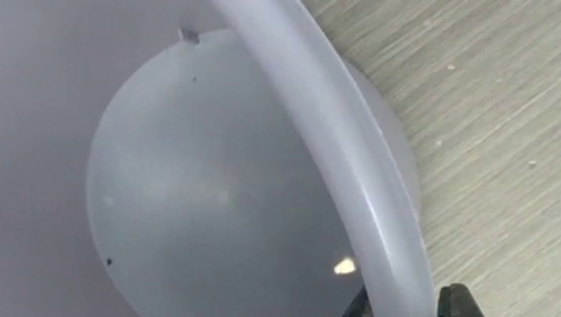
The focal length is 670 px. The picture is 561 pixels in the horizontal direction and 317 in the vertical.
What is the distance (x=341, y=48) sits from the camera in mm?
378

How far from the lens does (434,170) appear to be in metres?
0.37

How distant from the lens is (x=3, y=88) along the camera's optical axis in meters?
0.20

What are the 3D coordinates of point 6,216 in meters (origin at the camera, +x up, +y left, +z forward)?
(-0.017, 0.077, 0.212)

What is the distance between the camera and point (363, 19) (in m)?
0.37

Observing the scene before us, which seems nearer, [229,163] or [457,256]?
[229,163]

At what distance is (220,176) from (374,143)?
0.10 metres

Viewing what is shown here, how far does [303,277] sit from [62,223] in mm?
76

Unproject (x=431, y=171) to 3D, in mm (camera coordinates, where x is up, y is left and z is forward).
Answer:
(-7, -86, 370)

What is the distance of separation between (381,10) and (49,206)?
0.22 m

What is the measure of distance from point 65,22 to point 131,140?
0.04m

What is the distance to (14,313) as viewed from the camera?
213mm

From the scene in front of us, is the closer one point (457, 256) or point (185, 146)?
point (185, 146)

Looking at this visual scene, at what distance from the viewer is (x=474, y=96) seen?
0.36 metres

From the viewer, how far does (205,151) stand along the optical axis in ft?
0.65

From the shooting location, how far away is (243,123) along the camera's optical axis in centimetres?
19.3

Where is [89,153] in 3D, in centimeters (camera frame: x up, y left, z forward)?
(0.1, 5.4, 21.3)

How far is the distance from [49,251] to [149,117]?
0.05 metres

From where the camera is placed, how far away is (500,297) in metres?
0.36
